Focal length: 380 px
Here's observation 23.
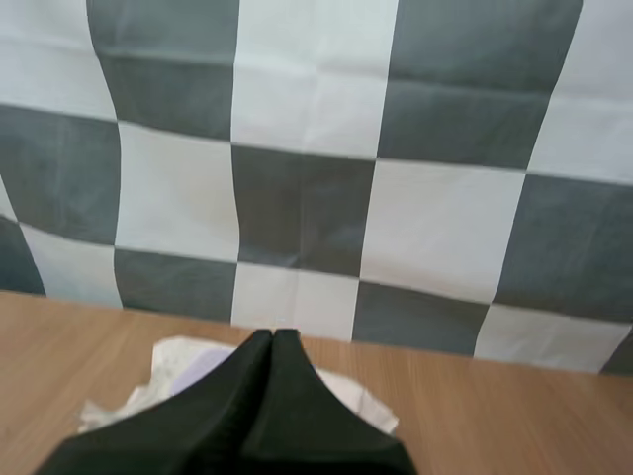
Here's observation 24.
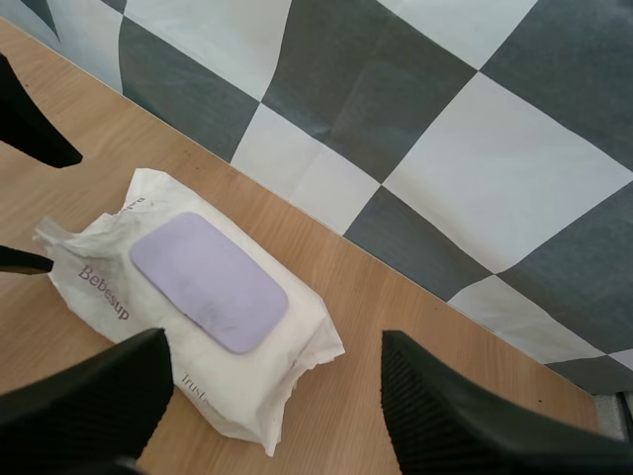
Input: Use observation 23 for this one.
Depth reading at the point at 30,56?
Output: The distance from the camera to the point at 30,56 is 42.8 cm.
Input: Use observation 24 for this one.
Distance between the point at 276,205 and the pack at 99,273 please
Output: The 3D distance between the point at 276,205 and the pack at 99,273 comes to 21.2 cm.
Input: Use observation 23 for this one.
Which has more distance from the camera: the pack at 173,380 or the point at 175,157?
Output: When the point at 175,157 and the pack at 173,380 are compared by camera distance, the farther is the point at 175,157.
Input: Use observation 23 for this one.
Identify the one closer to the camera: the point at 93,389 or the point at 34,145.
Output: Checking the point at 93,389 against the point at 34,145, the one with less depth is the point at 93,389.
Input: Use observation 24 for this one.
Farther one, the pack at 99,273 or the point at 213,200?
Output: Of the pack at 99,273 and the point at 213,200, the more remote from the camera is the point at 213,200.
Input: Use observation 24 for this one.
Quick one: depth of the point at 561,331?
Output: The point at 561,331 appears at a camera distance of 42.8 cm.
